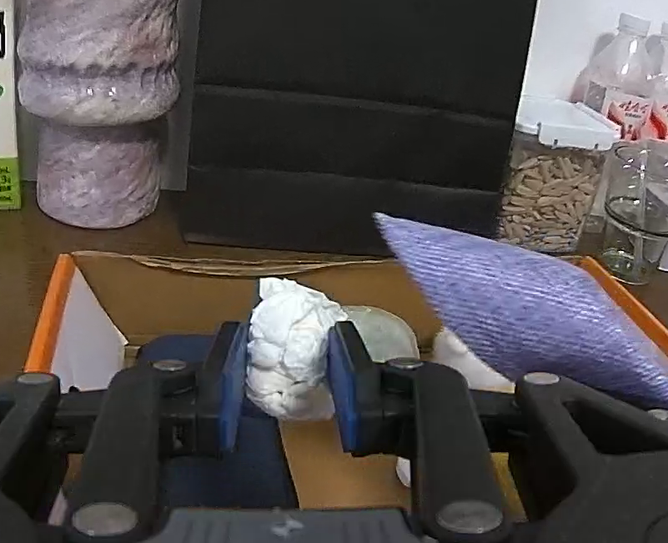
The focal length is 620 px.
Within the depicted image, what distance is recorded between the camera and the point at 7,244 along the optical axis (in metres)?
0.446

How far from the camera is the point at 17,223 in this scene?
477mm

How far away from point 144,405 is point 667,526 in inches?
2.77

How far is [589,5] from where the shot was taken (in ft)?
1.797

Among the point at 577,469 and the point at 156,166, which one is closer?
the point at 577,469

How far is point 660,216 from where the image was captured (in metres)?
0.536

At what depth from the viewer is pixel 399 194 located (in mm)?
500

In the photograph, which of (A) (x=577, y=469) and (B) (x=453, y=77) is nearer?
(A) (x=577, y=469)

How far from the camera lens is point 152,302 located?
34.4 cm

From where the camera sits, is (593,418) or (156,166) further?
(156,166)

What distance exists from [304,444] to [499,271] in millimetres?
178

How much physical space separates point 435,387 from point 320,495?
0.704ft

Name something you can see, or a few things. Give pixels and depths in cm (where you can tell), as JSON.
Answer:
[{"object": "crumpled white paper wad", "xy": [291, 352], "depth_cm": 13.9}, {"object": "glass", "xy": [645, 202]}, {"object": "black paper bag", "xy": [362, 43], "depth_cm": 43.9}, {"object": "open cardboard box", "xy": [45, 327], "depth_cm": 25.9}, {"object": "pouch", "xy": [529, 319], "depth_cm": 17.5}]

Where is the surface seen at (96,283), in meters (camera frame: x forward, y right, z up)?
(0.330, -0.131, -0.009)

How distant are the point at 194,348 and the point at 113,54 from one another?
0.729 feet

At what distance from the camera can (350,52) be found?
0.441 metres

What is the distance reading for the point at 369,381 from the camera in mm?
111

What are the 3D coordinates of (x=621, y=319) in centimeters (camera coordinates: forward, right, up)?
(16.9, 8.4, -1.6)
